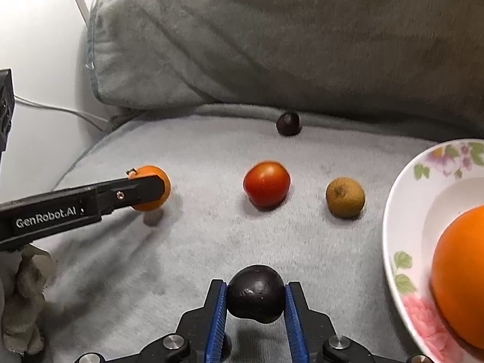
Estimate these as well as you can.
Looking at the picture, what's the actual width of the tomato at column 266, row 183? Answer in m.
0.032 m
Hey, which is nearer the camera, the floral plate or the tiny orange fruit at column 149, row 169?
the floral plate
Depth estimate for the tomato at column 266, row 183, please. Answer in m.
0.187 m
